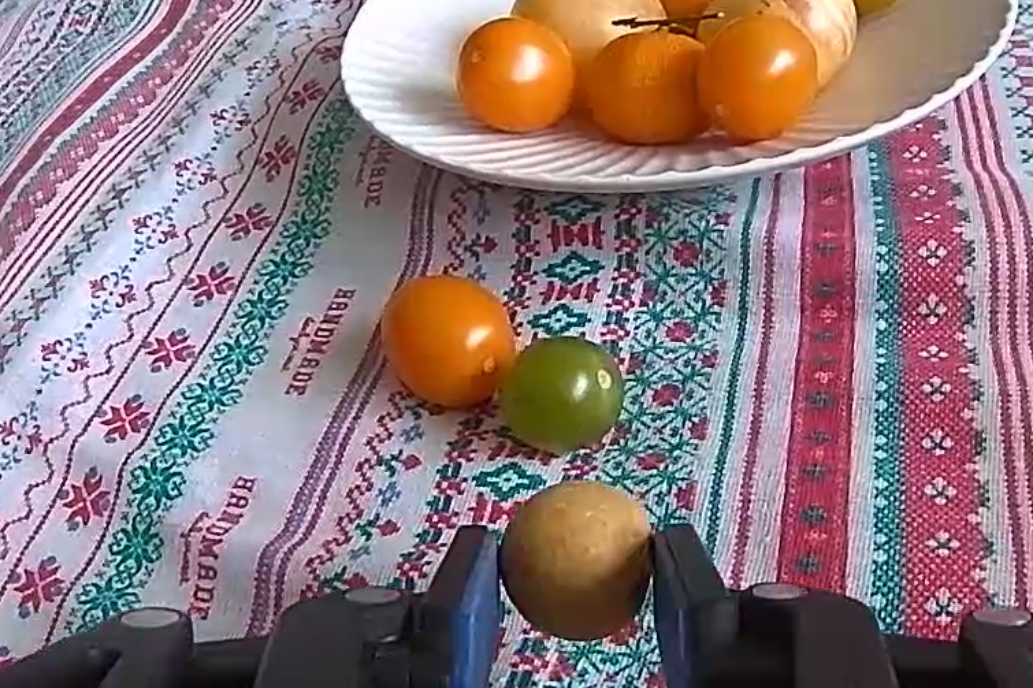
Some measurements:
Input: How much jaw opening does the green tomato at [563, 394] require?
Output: 0.028 m
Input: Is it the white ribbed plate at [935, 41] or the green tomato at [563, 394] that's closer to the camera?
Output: The green tomato
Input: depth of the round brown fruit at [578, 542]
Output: 0.135 m
